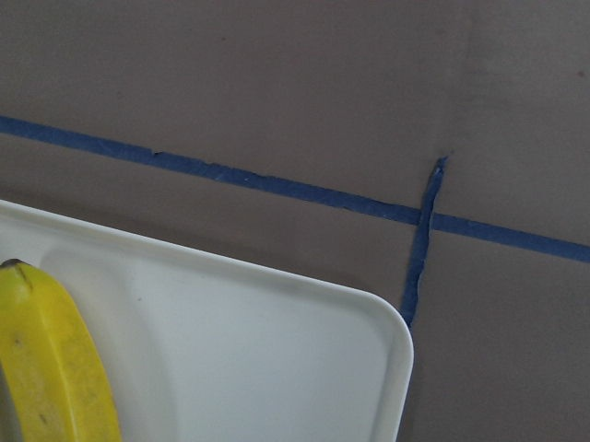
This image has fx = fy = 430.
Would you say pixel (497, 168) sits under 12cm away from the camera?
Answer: No.
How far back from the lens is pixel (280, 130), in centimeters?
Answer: 25.8cm.
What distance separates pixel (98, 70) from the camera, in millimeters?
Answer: 259mm.
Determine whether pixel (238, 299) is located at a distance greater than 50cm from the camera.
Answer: No.
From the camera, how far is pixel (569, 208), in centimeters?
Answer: 25.7cm.
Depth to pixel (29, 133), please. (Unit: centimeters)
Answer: 25.4cm.
